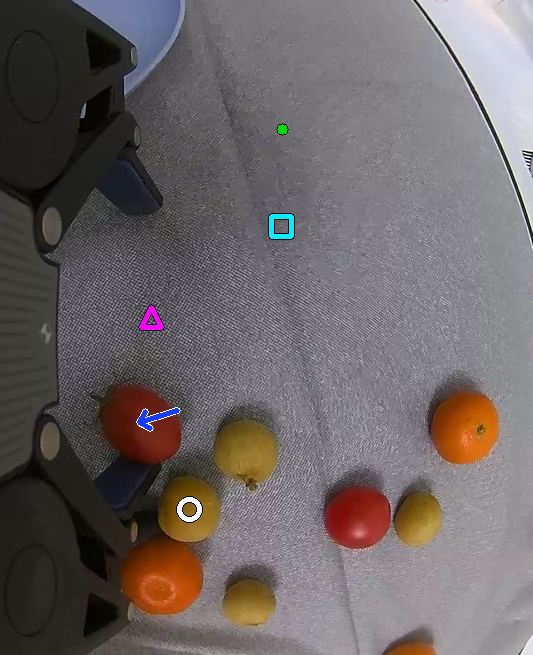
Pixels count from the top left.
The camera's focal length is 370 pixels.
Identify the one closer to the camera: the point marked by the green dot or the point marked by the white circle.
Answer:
point marked by the white circle
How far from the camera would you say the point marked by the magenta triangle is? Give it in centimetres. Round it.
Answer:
14
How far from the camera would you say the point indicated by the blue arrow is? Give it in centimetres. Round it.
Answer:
12
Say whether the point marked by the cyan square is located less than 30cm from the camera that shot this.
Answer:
Yes
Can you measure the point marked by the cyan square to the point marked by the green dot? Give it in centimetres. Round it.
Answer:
5
